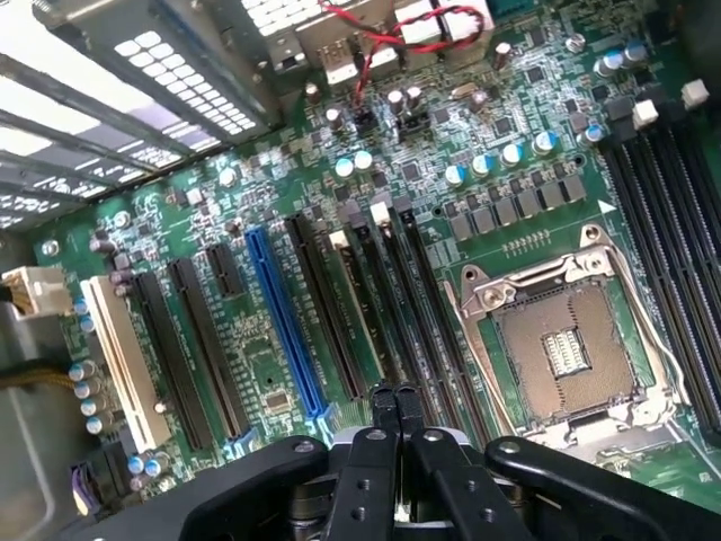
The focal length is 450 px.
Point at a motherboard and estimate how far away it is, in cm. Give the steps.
Pixel: (446, 236)
Endpoints: (37, 255), (706, 255)
Size in pixels = 706 - 37 = 669 px
Real size ≈ 31.6 cm
Depth = focal length * real size / size in pixels = 450 * 31.6 / 669 = 21.3 cm
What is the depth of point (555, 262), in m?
0.20
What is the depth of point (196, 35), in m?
0.13
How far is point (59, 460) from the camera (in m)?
0.21
